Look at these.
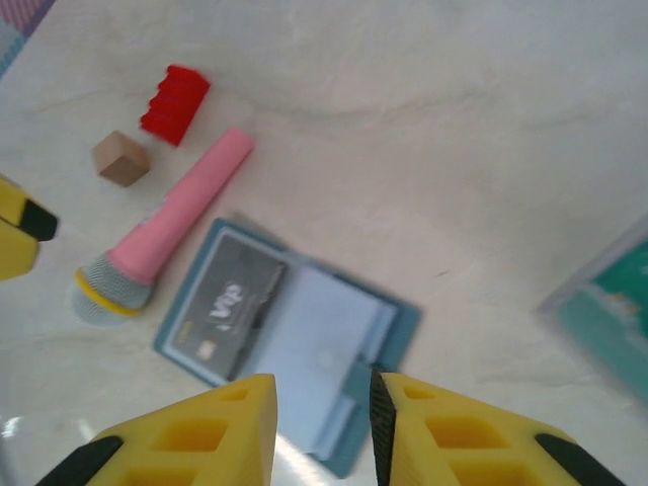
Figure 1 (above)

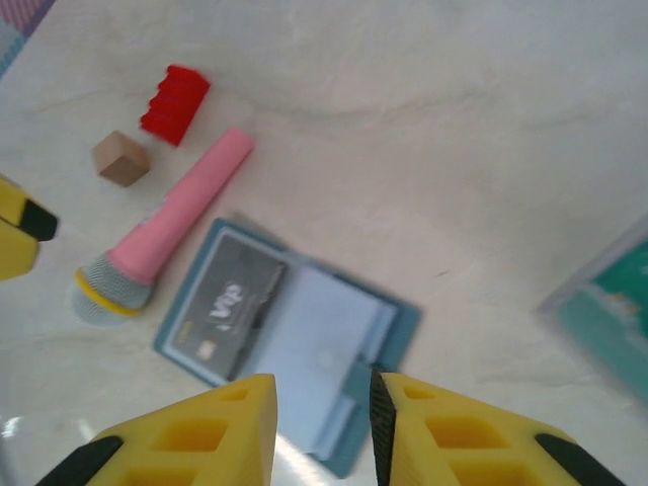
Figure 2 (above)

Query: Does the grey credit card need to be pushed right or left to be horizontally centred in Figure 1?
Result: Right
